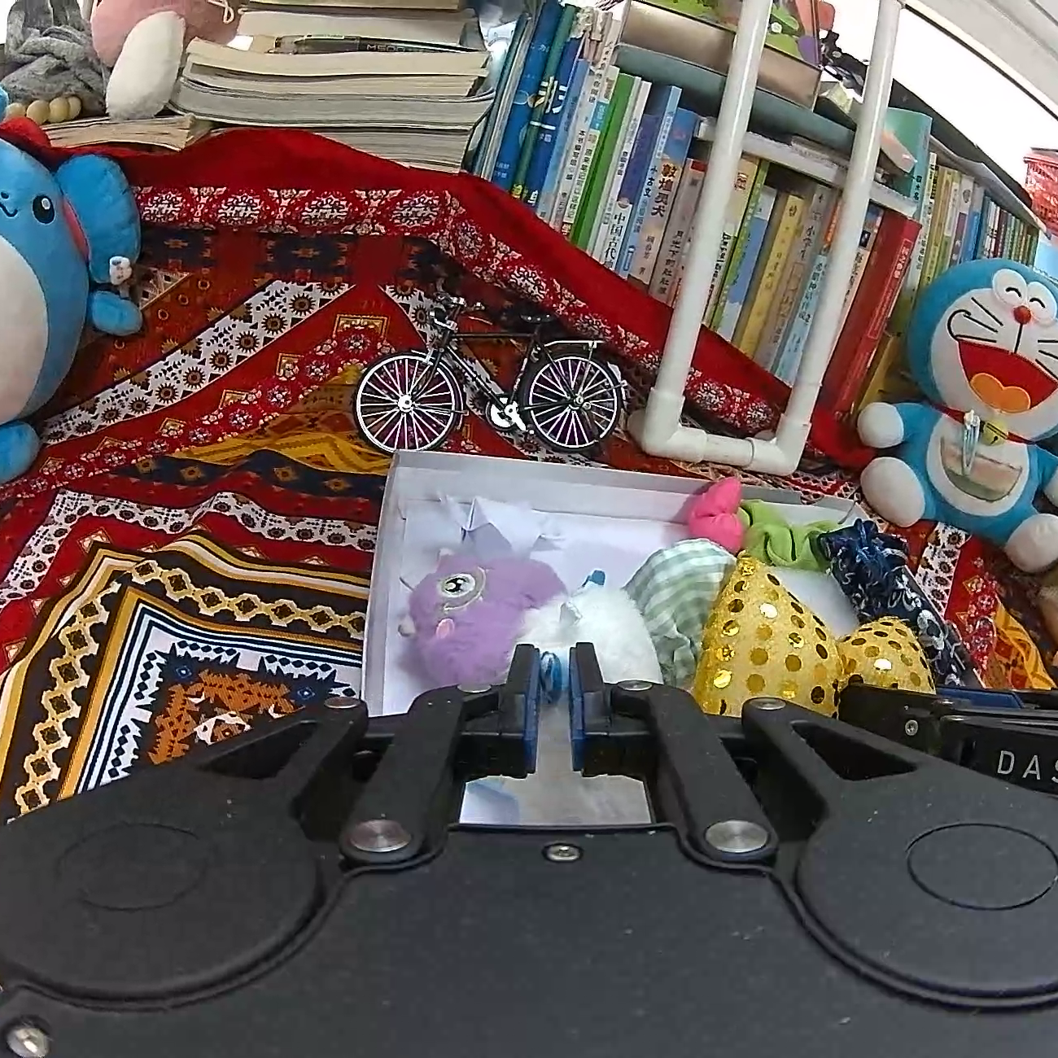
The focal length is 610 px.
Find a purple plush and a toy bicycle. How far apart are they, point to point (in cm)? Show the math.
Purple plush: pixel (468, 611), depth ≈ 22.9 cm
Toy bicycle: pixel (567, 395), depth ≈ 39.9 cm
Difference across the image ≈ 12.3 cm
Depth difference = 39.9 - 22.9 = 17.0 cm
Total distance = √(difference across the image² + depth difference²) = √(12.3² + 17.0²) = 21.0 cm
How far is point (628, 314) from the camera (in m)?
0.40
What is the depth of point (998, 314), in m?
0.36
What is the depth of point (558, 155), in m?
0.35
